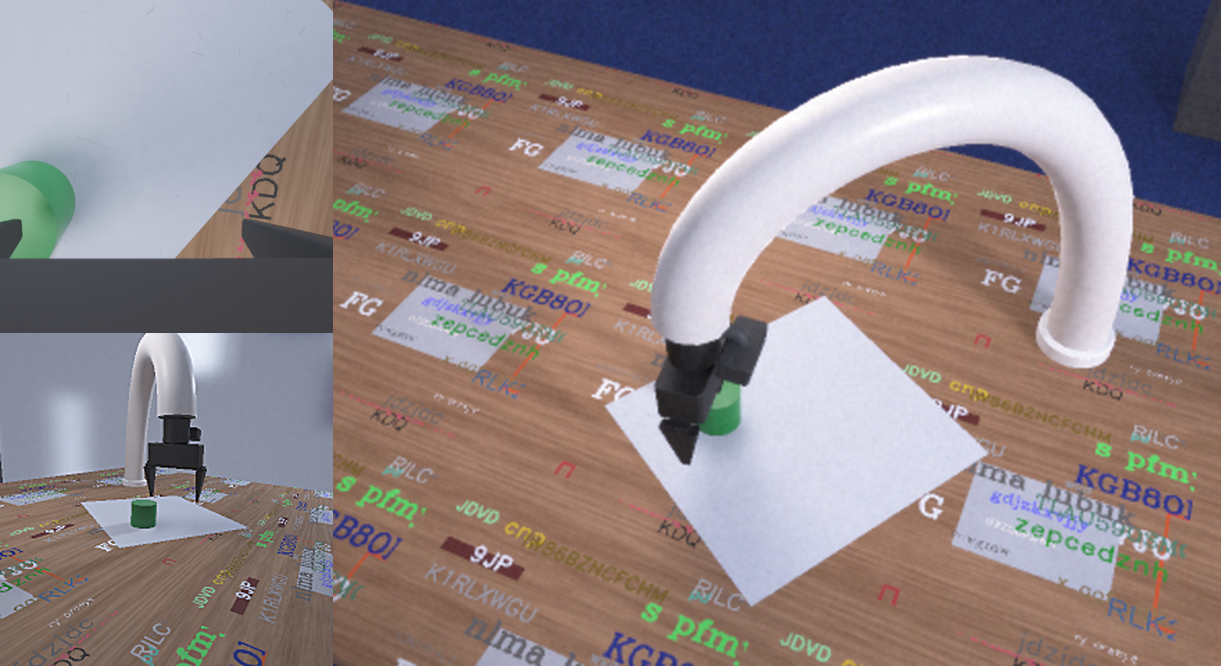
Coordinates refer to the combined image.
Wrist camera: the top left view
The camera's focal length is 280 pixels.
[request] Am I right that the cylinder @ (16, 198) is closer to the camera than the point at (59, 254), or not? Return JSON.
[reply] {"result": true}
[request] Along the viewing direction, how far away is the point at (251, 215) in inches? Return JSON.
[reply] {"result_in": 7.7}
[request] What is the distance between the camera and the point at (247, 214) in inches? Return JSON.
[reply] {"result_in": 7.6}
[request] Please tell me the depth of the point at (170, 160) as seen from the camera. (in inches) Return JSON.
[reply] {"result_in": 7.1}
